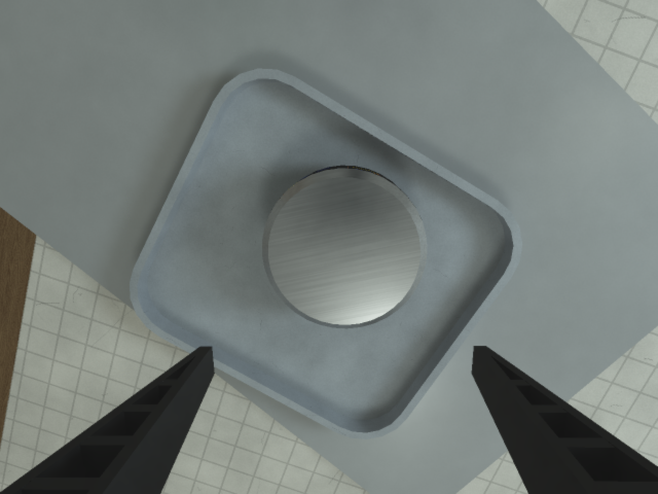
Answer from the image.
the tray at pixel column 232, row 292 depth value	258 mm
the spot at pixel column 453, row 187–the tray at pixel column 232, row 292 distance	145 mm
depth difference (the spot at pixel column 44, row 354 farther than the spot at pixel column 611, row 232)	42 mm
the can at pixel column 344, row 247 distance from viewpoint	211 mm
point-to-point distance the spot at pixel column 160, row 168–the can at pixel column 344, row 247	121 mm
